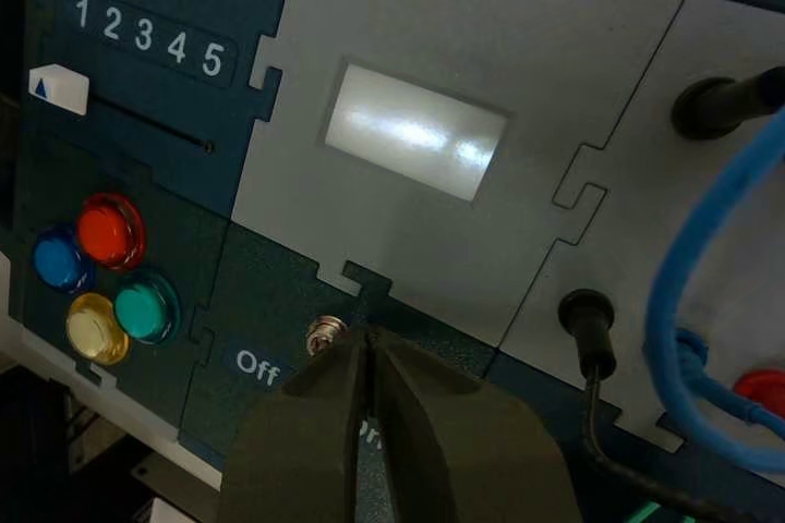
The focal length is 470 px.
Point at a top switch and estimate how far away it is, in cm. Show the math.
Position in the image: (58, 84)
Endpoints: (53, 104), (67, 69)
Size in pixels = √((67 − 53)² + (104 − 69)²) = 38 px
Actual size ≈ 1.4 cm
Depth = focal length × actual size / size in pixels = 470 × 1.4 / 38 = 17.3 cm
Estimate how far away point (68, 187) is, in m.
0.190
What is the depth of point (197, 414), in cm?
19.1
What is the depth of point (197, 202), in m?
0.167
